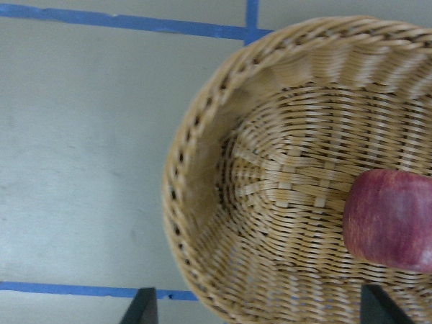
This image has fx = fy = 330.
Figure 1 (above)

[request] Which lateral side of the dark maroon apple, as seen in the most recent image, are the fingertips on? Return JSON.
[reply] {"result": "left"}
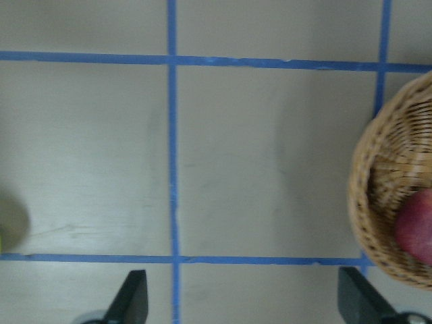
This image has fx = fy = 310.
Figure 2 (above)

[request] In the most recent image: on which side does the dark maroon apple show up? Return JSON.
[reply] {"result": "right"}
